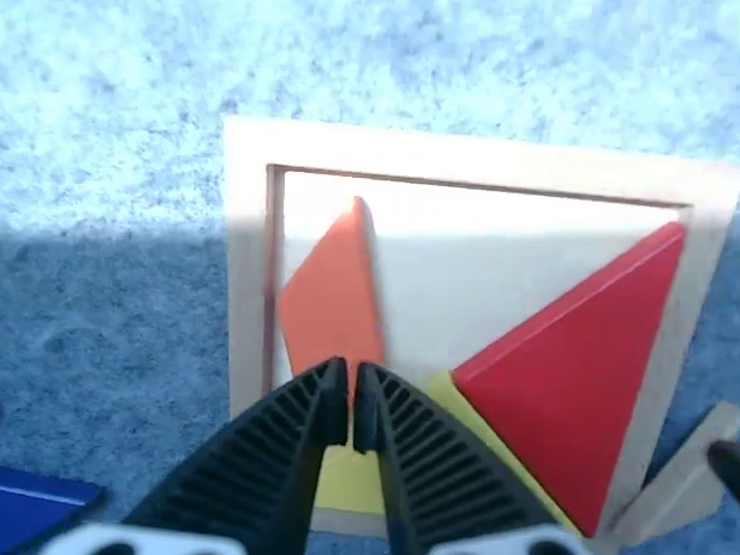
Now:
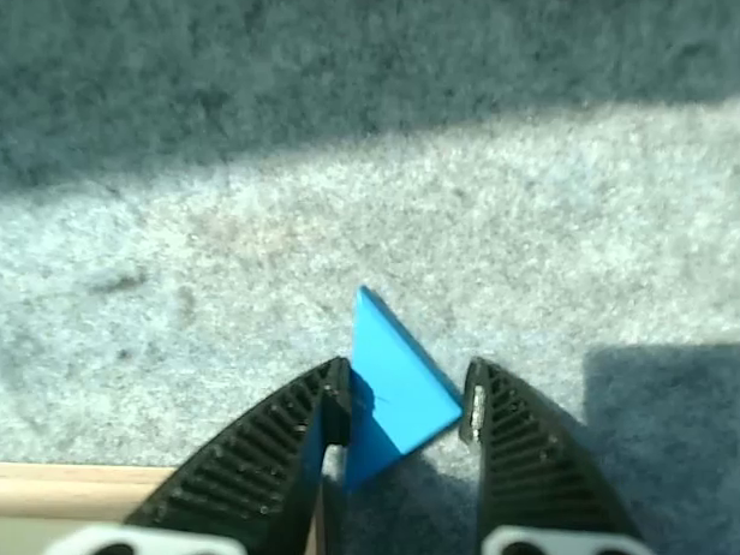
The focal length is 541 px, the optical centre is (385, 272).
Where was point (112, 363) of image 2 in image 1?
[516, 59]
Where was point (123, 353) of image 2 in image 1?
[531, 48]
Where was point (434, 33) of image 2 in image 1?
out of view
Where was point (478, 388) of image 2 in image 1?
on the gripper
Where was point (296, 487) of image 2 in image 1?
on the gripper
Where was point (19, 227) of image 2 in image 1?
out of view
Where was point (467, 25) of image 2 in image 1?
out of view
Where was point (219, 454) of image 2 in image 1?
on the gripper
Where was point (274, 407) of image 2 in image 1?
on the gripper
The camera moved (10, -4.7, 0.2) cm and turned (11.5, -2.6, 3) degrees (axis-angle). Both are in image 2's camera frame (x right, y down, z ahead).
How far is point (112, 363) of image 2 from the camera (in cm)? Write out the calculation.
In image 1: (516, 59)
Lens distortion: small
Without the rotation = (516, 59) rotated by (-11.5, 2.6, -3) degrees = (526, 168)
Disparity in x = 526 − 112 = 414 px
Pixels from centre = 526 − 385 = 141 px
Depth = (focal length × move right − pixels from centre × move ahead) ÷ disparity = (541 × 10 − 141 × 0.2) ÷ 414 = (5410 − 28.2) ÷ 414 = 5381.8 ÷ 414 = 13.0 cm
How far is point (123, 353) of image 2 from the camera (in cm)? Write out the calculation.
In image 1: (531, 48)
Lens distortion: small
Without the rotation = (531, 48) rotated by (-11.5, 2.6, -3) degrees = (539, 158)
Disparity in x = 539 − 123 = 416 px
Pixels from centre = 539 − 385 = 154 px
Depth = (focal length × move right − pixels from centre × move ahead) ÷ disparity = (541 × 10 − 154 × 0.2) ÷ 416 = (5410 − 30.8) ÷ 416 = 5379.2 ÷ 416 = 12.9 cm
